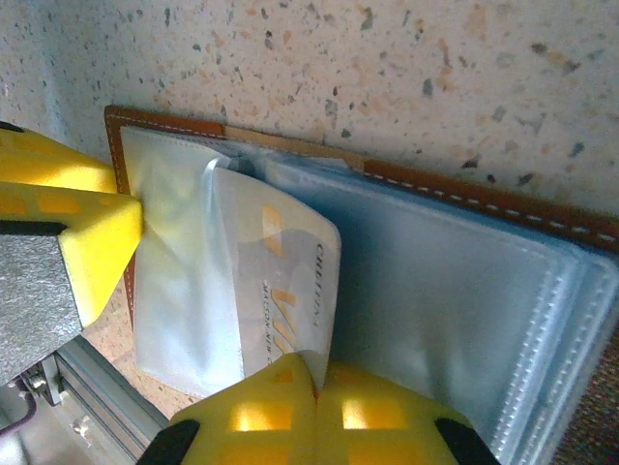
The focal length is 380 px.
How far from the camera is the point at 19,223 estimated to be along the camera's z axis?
89 millimetres

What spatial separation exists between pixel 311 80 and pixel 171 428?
71 mm

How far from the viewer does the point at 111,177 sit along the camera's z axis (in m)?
0.136

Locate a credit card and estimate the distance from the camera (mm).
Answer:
[286,270], 87 mm

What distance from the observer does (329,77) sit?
78 mm

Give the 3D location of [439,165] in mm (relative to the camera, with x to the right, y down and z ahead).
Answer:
(24, -13, 71)

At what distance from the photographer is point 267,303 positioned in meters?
0.096

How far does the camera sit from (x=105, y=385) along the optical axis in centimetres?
25.3

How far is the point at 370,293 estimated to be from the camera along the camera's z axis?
8.1cm

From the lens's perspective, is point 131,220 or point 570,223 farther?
point 131,220

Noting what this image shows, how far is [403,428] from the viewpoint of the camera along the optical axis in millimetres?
61

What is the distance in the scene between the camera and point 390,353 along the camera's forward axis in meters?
0.082

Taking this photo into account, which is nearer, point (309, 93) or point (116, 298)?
point (309, 93)

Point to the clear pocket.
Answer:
[179, 281]

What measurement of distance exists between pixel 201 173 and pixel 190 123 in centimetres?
1.7

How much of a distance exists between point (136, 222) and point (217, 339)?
0.046 metres

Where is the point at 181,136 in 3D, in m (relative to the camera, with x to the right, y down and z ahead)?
(-0.037, -0.028, 0.107)

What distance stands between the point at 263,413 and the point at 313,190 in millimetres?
45

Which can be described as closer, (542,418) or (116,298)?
(542,418)
